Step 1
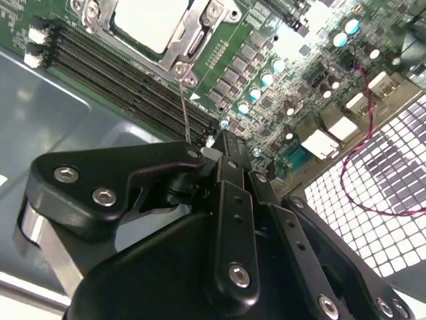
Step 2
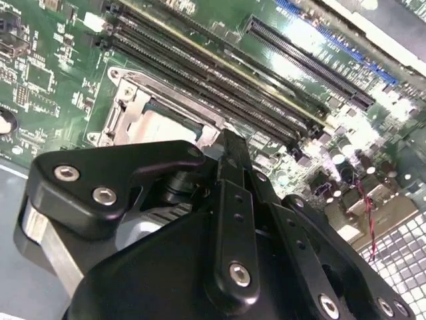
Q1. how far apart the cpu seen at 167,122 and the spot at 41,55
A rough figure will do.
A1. about 92mm

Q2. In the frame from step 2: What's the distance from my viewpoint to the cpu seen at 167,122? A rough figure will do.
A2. about 180mm

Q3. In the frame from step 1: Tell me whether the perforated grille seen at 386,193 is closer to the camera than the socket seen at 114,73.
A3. yep

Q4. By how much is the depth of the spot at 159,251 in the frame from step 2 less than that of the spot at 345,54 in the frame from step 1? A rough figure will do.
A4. 116mm

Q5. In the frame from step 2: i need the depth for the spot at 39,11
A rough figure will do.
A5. about 154mm

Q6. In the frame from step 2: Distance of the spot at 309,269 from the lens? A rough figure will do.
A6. about 74mm

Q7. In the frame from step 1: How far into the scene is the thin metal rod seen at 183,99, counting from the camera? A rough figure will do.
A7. about 214mm

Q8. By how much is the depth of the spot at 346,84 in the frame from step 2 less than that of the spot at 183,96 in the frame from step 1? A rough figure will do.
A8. 60mm

